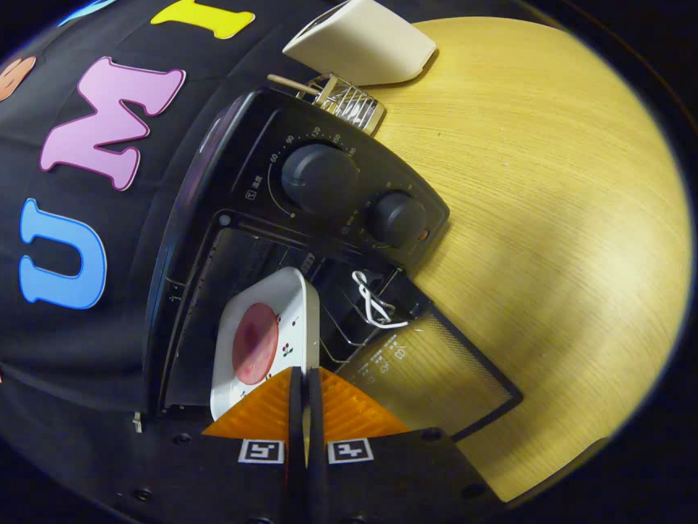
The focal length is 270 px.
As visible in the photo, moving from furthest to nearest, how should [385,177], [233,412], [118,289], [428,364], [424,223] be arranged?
[118,289] → [428,364] → [424,223] → [385,177] → [233,412]

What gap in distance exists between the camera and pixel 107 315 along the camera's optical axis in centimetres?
51.0

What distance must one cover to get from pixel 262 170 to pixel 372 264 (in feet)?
0.344

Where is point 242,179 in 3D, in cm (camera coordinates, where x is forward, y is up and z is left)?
(10.5, 4.2, 4.6)

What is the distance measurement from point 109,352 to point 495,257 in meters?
0.969

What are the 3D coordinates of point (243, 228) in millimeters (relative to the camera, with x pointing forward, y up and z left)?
(120, 19, 50)

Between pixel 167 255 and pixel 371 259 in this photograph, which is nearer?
pixel 167 255

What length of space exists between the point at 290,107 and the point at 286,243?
0.079m

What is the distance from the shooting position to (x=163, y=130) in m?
0.431

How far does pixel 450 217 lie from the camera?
229mm

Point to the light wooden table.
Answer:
(554,202)

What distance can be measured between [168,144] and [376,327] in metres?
0.627

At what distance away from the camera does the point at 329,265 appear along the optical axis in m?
0.274

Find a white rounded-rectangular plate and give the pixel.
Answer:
[286, 304]

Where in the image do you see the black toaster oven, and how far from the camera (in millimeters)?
[238,169], 102 millimeters

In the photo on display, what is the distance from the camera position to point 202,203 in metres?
0.102

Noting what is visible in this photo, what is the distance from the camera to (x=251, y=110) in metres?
0.089

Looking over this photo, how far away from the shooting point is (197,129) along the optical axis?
476 millimetres

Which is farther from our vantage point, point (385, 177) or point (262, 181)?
point (385, 177)

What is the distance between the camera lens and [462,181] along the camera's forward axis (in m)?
0.225
